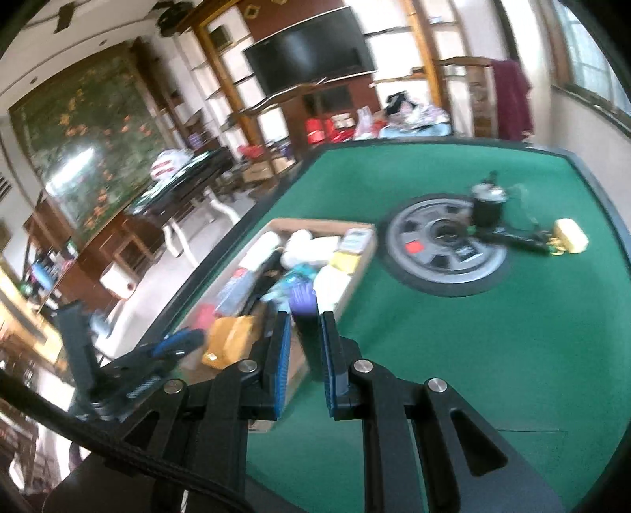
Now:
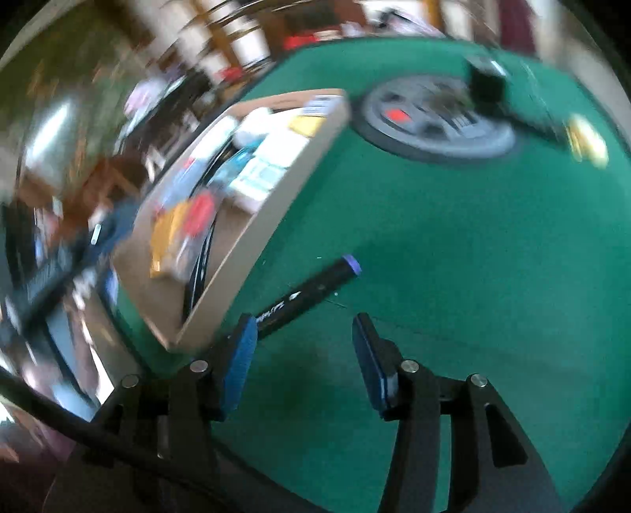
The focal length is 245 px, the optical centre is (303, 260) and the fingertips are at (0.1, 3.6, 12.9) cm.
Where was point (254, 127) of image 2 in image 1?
[299, 251]
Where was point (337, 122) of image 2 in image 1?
[368, 256]
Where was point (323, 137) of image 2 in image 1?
[359, 273]
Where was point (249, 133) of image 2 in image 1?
[295, 258]
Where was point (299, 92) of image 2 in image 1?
[335, 222]
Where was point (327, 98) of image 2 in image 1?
[360, 232]
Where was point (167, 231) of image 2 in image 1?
[225, 333]
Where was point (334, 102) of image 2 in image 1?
[366, 237]
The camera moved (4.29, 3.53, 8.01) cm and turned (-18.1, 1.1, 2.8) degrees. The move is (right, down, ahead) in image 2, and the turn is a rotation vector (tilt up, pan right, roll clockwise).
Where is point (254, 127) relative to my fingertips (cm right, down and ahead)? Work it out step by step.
In image 1: (299, 251)
Lens distortion: too large to triangulate
Depth ≈ 25.8 cm
Right of the camera ≈ -5.9 cm
Down from the camera ≈ -16.0 cm
Offset = (right, down, depth) − fingertips = (-5.9, -16.0, 25.8) − (0.1, 3.6, 12.9) = (-6.0, -19.6, 12.9) cm
Between the fingers? no
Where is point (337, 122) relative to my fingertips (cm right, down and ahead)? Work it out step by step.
In image 1: (368, 256)
Lens distortion: too large to triangulate
Depth ≈ 23.7 cm
Right of the camera ≈ 3.8 cm
Down from the camera ≈ -15.2 cm
Offset = (right, down, depth) − fingertips = (3.8, -15.2, 23.7) − (0.1, 3.6, 12.9) = (3.7, -18.8, 10.8) cm
Between the fingers? no
